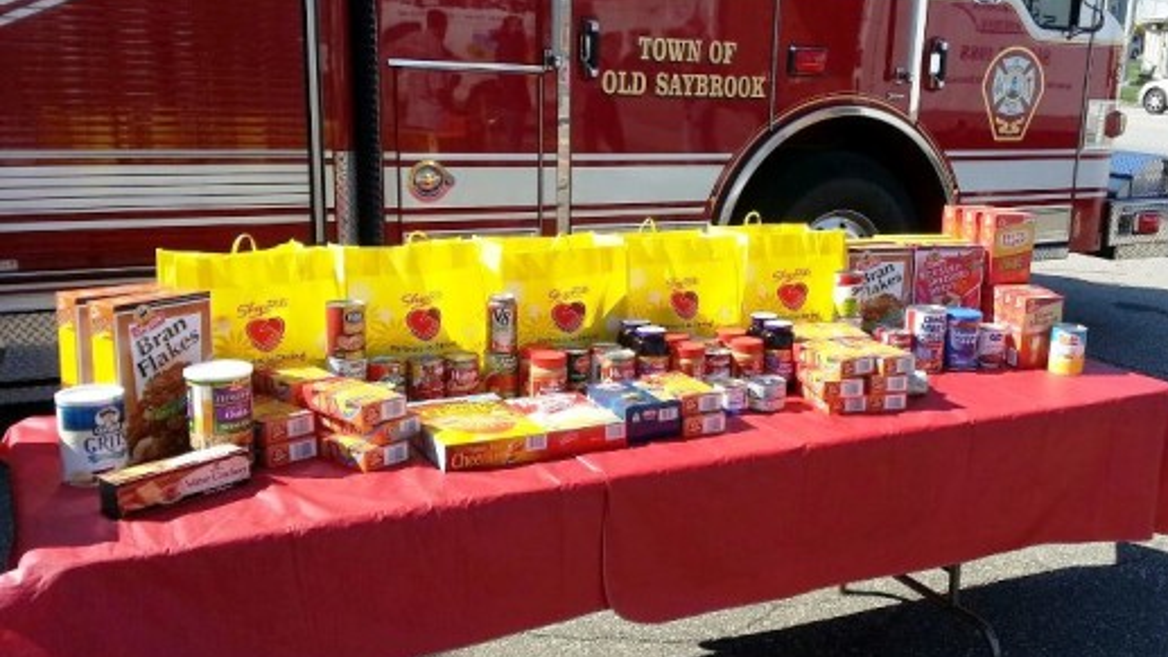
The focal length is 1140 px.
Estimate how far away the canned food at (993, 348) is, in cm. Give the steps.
Edges: (995, 322), (991, 369)
Physical span ≈ 12.7 cm
Span in the image = √((995 − 991)² + (369 − 322)²) = 47 px
Depth = focal length × physical span / span in the image = 1140 × 12.7 / 47 = 308.0 cm
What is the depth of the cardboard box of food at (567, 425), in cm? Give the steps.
Edges: (509, 402), (626, 443)
Physical span ≈ 25.9 cm
Span in the image = √((626 − 509)² + (443 − 402)²) = 124 px
Depth = focal length × physical span / span in the image = 1140 × 25.9 / 124 = 238.1 cm
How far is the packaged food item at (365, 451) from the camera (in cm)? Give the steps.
Edges: (319, 448), (410, 458)
Physical span ≈ 18.0 cm
Span in the image = √((410 − 319)² + (458 − 448)²) = 92 px
Depth = focal length × physical span / span in the image = 1140 × 18.0 / 92 = 223.0 cm
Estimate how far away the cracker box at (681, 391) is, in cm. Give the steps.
Edges: (645, 375), (720, 412)
Physical span ≈ 18.4 cm
Span in the image = √((720 − 645)² + (412 − 375)²) = 84 px
Depth = focal length × physical span / span in the image = 1140 × 18.4 / 84 = 249.7 cm
